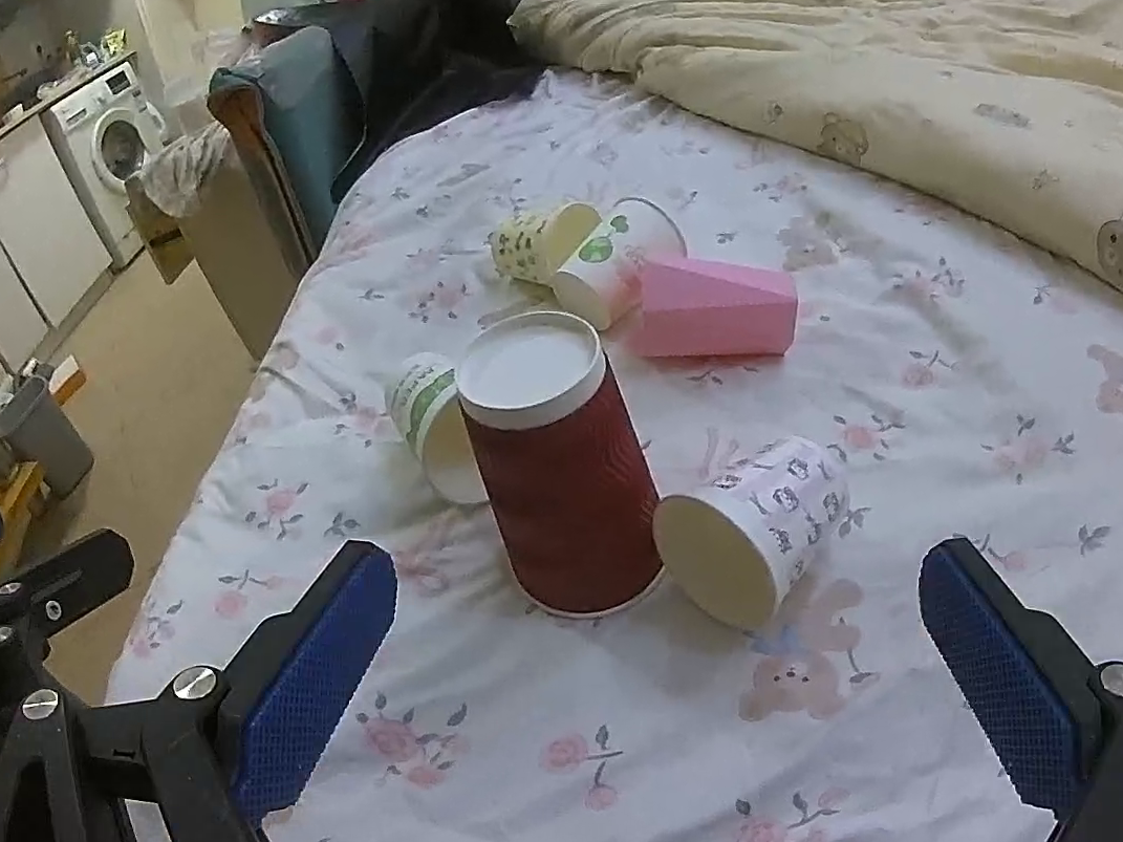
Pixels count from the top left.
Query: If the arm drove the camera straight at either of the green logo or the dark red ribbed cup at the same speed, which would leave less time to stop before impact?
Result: the dark red ribbed cup
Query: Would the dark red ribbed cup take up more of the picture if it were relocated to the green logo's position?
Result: no
